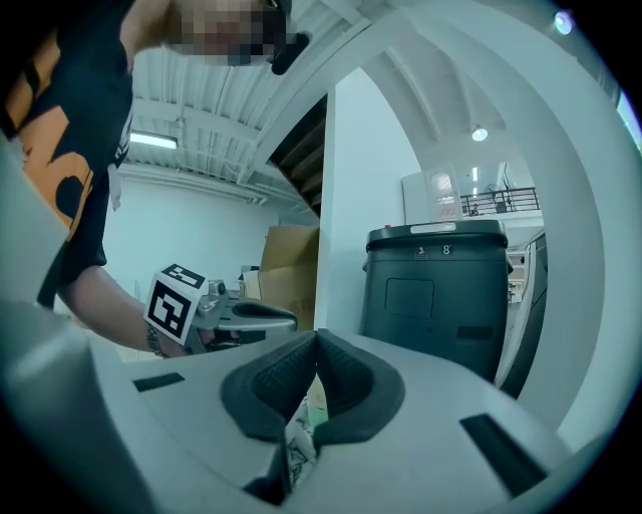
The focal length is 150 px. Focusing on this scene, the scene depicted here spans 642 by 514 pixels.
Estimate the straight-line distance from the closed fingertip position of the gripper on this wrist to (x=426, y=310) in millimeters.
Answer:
467

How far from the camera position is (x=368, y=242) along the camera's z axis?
1.832 ft

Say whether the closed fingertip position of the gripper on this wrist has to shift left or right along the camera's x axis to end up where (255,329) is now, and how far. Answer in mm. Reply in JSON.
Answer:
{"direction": "left", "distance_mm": 73}

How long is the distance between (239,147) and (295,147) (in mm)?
903

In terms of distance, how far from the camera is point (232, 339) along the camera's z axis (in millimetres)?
157

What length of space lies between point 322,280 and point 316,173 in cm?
183.7

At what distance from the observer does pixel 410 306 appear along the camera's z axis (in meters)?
0.435

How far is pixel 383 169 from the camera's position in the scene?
1.132 m

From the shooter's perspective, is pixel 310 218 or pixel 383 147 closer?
pixel 383 147

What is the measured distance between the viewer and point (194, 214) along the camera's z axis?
7.653ft

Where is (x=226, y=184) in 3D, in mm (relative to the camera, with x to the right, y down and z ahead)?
(-1756, -1330, 2438)

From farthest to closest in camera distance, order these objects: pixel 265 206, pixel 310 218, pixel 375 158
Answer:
pixel 310 218
pixel 265 206
pixel 375 158

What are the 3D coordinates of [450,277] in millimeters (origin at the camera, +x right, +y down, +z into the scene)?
(395, 69, 368)

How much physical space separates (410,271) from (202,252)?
317.4cm

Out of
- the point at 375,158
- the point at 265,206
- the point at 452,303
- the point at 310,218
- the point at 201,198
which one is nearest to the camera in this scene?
the point at 452,303

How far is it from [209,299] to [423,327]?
55.0 centimetres

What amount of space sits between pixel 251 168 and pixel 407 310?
2578 mm

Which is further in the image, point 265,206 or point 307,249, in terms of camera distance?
point 265,206

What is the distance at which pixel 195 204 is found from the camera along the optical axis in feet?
7.660

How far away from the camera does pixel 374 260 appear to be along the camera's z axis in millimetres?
562

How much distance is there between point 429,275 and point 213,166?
3.269 meters

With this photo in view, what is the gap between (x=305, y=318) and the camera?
822 mm

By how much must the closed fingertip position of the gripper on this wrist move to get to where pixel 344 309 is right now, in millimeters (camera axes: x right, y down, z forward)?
(137, 232, 645)

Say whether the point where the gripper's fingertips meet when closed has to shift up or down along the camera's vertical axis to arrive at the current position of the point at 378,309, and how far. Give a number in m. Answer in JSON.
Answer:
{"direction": "down", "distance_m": 0.147}

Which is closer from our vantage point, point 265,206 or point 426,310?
point 426,310

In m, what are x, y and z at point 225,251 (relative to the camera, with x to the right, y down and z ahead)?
(-1.839, -0.064, 2.678)

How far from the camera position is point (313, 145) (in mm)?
1626
